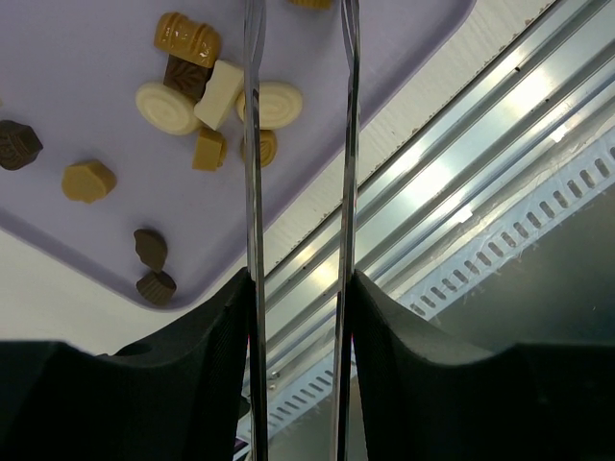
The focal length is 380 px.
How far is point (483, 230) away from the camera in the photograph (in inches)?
10.87

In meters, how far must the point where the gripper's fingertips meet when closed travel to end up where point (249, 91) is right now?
0.118

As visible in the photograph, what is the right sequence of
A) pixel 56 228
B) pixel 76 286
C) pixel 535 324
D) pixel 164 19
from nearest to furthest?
pixel 164 19 < pixel 56 228 < pixel 76 286 < pixel 535 324

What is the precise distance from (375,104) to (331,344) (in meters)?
0.200

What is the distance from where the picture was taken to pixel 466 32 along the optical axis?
8.36 inches

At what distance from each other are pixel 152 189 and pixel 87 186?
3.7 centimetres

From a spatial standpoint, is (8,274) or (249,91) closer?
(249,91)

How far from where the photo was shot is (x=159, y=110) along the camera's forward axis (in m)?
0.209

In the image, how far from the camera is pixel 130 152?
233 millimetres

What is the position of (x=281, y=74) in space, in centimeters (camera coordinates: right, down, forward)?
(-1.6, -9.1, 21.7)

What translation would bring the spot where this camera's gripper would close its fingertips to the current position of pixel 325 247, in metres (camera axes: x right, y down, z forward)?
(0.016, -0.007, 0.130)

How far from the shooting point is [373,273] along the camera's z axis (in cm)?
29.1

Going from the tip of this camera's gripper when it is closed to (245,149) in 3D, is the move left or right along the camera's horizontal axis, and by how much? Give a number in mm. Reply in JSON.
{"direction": "left", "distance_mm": 35}

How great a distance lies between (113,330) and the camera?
0.303 metres

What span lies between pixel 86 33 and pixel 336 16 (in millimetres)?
135

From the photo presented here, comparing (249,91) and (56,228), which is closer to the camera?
(249,91)

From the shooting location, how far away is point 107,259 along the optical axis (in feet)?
0.879

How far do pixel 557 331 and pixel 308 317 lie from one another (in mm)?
223

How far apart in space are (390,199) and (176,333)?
202mm

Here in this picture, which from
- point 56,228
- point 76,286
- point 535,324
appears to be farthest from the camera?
point 535,324

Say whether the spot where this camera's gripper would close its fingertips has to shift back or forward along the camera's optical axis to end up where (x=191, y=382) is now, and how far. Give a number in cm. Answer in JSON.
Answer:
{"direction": "back", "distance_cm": 9.2}

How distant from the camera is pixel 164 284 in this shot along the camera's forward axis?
26.7 centimetres

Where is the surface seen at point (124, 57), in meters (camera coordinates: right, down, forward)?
(-0.102, -0.097, 0.207)

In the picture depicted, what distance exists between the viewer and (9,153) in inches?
8.40

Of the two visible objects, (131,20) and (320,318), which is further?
(320,318)

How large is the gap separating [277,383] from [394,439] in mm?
294

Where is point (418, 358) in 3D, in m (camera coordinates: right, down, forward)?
(0.020, 0.022, 0.067)
